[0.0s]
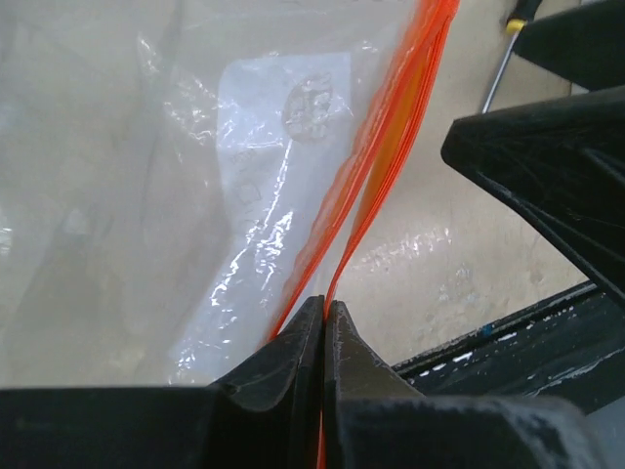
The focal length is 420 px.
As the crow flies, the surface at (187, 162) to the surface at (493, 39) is 248 mm.
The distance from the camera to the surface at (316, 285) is 314 mm.
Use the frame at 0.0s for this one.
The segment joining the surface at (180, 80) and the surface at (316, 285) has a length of 166 mm.
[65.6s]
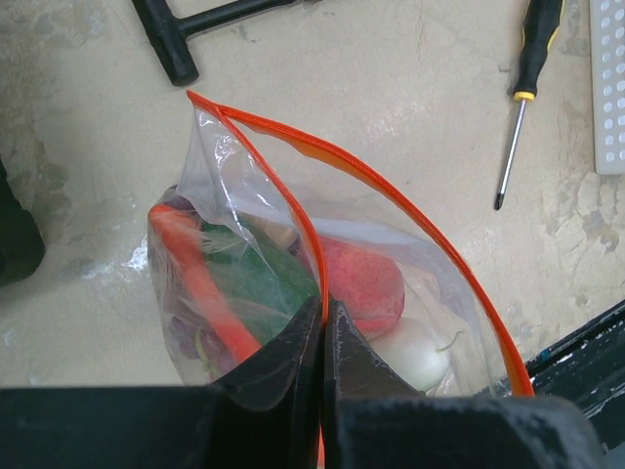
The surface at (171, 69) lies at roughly 311 mm from the camera.
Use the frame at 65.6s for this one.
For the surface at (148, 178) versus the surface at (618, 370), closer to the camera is the surface at (148, 178).
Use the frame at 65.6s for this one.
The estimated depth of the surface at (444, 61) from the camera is 357 mm.
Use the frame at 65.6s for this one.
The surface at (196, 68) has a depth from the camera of 333 mm.
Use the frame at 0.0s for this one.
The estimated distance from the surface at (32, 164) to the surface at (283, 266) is 165 mm.
